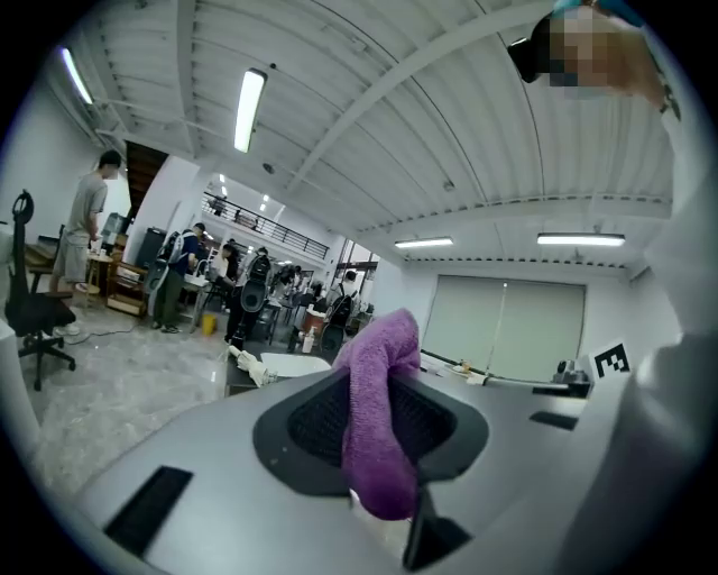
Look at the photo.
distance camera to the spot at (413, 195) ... 2.26 metres
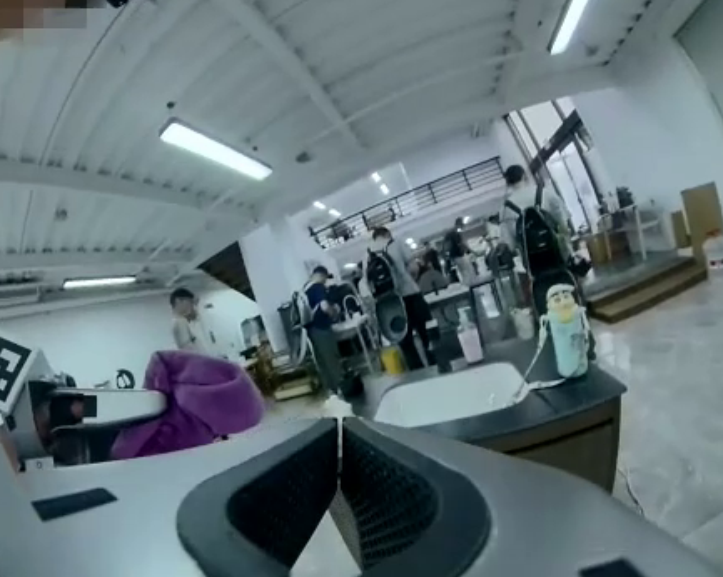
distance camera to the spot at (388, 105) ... 2.41 metres
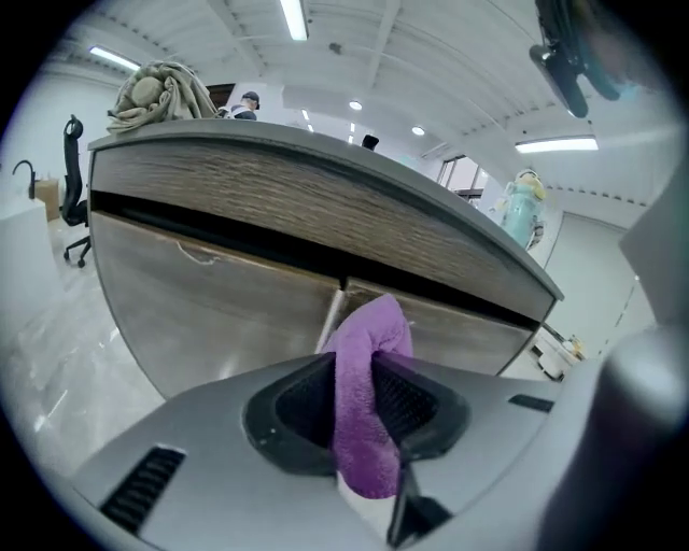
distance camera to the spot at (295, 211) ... 0.10 metres
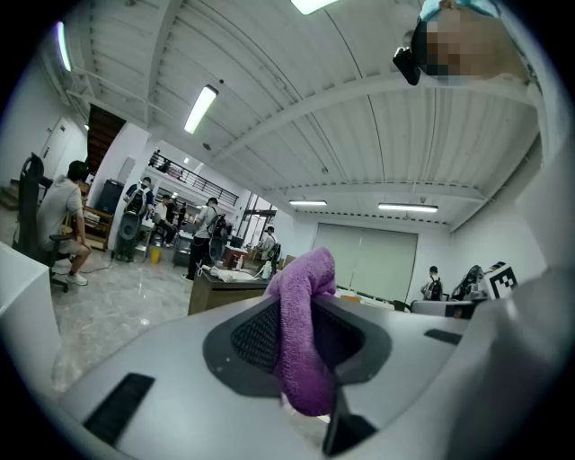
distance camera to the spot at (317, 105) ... 1.17 metres
